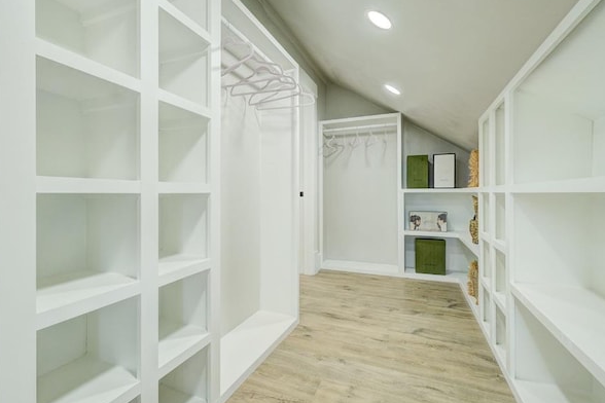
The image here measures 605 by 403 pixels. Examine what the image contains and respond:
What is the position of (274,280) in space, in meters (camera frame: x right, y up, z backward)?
(-0.22, -0.60, -2.25)

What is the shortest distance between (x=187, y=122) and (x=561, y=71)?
1459mm

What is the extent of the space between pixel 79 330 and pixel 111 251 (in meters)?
0.34

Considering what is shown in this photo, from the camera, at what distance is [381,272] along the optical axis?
11.2 ft

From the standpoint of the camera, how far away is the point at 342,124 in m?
3.63

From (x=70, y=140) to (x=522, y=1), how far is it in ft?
5.63

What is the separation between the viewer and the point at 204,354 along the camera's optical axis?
3.99 ft

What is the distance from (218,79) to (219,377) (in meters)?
1.30

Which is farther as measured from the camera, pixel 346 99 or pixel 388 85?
pixel 346 99

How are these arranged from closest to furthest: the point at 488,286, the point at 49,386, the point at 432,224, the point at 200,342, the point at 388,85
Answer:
the point at 49,386 → the point at 200,342 → the point at 488,286 → the point at 388,85 → the point at 432,224

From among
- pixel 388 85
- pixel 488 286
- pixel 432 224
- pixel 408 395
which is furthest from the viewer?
pixel 432 224

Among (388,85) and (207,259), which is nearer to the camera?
(207,259)

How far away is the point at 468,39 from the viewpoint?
56.8 inches

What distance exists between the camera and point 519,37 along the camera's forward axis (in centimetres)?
126

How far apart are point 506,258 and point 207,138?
1.53 meters

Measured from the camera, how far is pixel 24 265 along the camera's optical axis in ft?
2.10

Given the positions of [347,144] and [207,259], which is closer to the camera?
[207,259]

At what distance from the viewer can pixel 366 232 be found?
3.76 metres

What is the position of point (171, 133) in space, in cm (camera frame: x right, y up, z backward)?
(-58, 30, -127)

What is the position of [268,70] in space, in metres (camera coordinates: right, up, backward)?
(-0.19, 0.71, -1.56)

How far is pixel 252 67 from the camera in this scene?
2.13m

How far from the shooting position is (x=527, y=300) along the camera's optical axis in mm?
1198

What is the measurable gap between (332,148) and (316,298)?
79.4 inches
